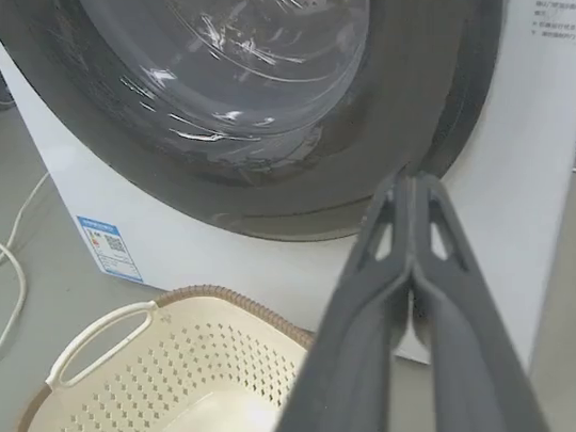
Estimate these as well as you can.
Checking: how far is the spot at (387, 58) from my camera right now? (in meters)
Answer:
0.346 meters.
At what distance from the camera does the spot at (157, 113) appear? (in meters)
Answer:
0.530 meters.
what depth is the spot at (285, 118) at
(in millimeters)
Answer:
477 millimeters.
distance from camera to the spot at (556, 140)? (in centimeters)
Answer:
35.6 centimeters.
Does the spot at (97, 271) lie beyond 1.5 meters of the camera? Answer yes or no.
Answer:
No.
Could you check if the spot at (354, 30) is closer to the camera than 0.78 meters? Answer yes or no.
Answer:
Yes.
